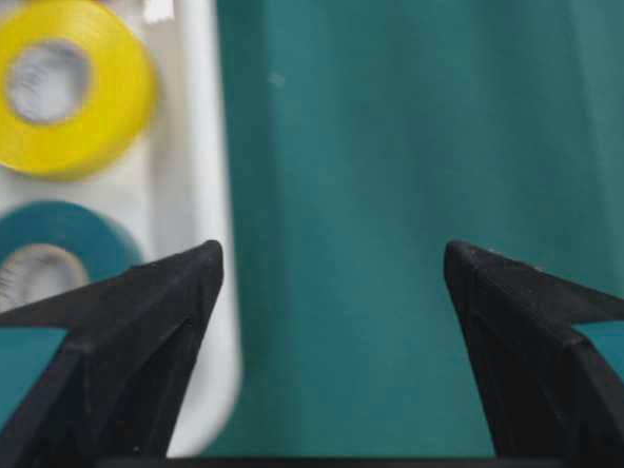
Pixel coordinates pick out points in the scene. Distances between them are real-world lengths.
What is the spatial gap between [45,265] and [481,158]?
0.173 meters

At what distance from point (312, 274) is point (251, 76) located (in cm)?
8.5

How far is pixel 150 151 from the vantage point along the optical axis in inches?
10.73

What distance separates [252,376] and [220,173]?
0.258 ft

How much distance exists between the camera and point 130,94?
259 mm

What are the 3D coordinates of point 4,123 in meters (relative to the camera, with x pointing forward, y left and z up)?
(0.260, 0.120, 0.043)

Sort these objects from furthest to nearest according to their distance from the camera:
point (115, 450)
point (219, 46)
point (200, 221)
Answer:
1. point (219, 46)
2. point (200, 221)
3. point (115, 450)

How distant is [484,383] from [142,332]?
0.069 meters

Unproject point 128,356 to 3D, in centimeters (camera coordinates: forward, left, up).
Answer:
(11.1, 3.0, -2.0)

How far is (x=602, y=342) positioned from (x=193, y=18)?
0.608 feet

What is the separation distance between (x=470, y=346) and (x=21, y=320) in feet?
0.294

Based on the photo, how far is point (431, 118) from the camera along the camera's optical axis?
0.261m

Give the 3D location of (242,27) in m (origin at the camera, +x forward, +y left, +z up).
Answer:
(0.277, 0.029, 0.085)

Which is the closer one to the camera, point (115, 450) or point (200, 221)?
point (115, 450)

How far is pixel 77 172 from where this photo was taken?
10.40 inches

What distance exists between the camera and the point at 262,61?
273 mm

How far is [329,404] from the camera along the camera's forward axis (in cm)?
24.7

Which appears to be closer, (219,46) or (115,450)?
(115,450)

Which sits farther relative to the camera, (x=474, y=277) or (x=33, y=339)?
(x=474, y=277)

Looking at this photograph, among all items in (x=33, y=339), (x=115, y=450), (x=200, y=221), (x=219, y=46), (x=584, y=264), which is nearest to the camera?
(x=33, y=339)

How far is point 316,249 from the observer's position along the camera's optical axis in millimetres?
257

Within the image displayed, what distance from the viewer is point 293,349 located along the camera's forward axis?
0.252 m

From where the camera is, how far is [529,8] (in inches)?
10.33
